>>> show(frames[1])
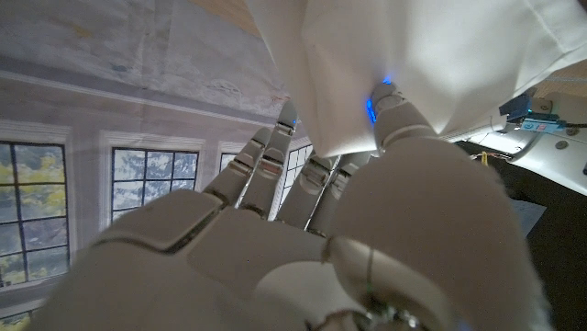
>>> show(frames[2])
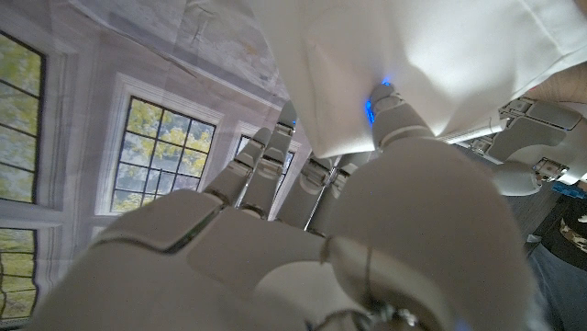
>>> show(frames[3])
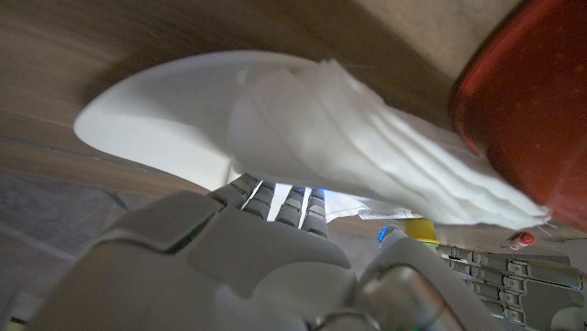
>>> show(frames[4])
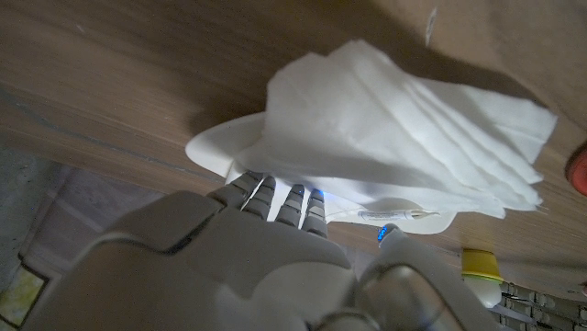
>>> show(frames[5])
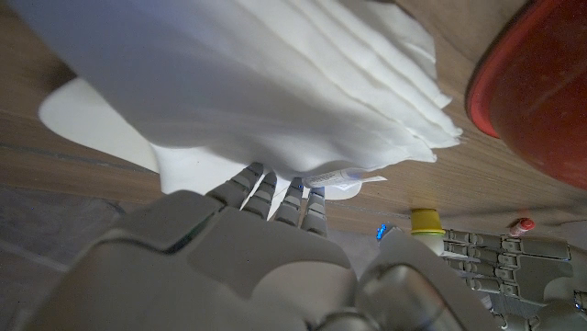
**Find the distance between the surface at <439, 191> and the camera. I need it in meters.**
0.274 meters

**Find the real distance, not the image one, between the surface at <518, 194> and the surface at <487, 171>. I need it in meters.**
0.113 meters

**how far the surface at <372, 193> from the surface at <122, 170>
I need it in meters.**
0.349 meters

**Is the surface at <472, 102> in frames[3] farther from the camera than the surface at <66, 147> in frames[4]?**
no

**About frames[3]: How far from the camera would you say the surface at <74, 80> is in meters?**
0.128 meters

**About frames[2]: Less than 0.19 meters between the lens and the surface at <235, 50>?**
no

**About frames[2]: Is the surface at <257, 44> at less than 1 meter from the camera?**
yes

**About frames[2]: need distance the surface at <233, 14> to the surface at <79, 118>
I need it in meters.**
0.349 meters

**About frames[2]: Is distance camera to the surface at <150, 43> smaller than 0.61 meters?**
yes

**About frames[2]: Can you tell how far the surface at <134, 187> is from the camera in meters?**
0.473 meters

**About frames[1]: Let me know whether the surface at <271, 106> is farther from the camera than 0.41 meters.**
yes

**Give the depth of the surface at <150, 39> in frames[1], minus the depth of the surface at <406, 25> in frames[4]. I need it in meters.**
0.321 meters

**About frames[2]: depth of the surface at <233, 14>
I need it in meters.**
0.427 meters

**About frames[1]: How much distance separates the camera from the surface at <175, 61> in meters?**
0.438 meters

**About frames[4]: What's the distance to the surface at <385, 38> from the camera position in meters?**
0.085 meters

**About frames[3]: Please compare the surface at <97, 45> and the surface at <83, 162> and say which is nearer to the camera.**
the surface at <97, 45>

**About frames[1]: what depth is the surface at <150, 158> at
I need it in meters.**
0.458 meters

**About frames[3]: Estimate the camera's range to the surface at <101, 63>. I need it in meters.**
0.112 meters

